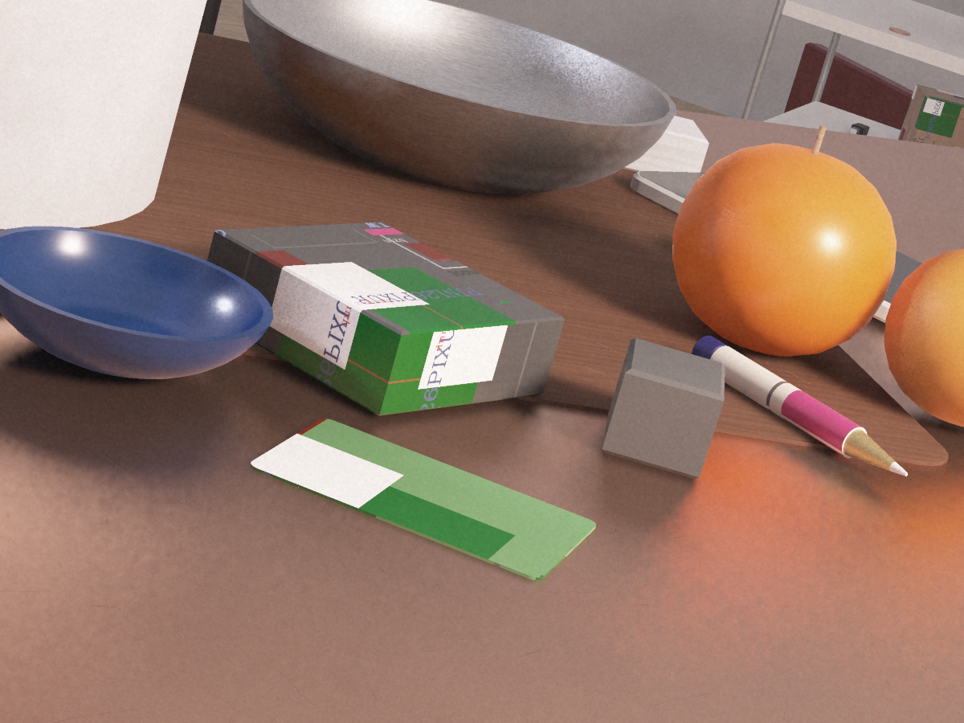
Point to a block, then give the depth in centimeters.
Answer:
(665, 408), 76.1 centimeters

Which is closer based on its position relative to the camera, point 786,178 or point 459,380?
point 459,380

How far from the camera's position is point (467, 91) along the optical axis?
110.6cm

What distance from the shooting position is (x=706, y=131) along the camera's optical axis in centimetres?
125.2

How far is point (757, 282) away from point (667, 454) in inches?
4.93

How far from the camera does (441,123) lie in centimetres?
95.2

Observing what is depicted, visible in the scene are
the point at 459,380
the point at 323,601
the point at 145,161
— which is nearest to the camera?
the point at 323,601

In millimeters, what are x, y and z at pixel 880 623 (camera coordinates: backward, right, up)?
(-698, 109, -72)

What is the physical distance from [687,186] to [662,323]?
186 millimetres

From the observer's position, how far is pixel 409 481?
70.1 cm

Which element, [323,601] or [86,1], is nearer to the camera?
[323,601]

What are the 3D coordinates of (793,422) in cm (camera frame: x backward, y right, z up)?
(-83.5, 10.2, -2.0)

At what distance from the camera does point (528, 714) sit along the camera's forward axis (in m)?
0.586

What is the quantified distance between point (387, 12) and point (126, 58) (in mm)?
304

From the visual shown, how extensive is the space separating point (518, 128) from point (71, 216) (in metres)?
0.198

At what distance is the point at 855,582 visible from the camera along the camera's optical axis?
722 millimetres

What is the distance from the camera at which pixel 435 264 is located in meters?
0.807

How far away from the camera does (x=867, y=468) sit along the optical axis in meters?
0.822
